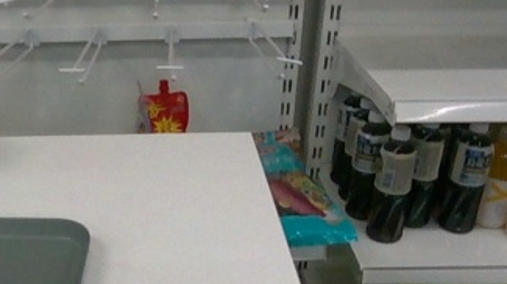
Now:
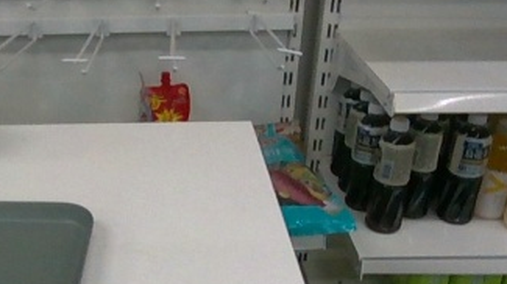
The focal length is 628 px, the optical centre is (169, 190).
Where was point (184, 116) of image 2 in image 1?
[183, 124]
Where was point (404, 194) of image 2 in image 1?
[405, 203]
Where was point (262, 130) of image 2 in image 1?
[262, 138]
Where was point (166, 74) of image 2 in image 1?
[164, 82]
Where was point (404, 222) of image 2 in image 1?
[406, 231]
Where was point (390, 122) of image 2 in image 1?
[391, 131]
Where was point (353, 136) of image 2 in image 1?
[353, 144]
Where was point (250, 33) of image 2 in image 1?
[249, 41]
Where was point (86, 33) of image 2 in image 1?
[84, 41]
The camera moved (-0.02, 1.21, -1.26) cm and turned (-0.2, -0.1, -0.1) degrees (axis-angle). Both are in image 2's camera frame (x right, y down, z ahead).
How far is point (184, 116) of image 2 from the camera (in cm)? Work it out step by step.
In image 1: (183, 124)
Lens distortion: small
With the camera's turn undone = (183, 124) rotated by (0.2, 0.1, 0.1) degrees = (184, 122)
Parallax in y = 122 - 116 = 6 px, too small to triangulate
Depth ≈ 120.8 cm
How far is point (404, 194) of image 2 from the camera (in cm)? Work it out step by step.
In image 1: (405, 203)
Lens distortion: small
With the camera's turn undone = (405, 203) rotated by (0.2, 0.1, 0.1) degrees = (406, 201)
Parallax in y = 201 - 194 = 7 px, too small to triangulate
Depth ≈ 106.8 cm
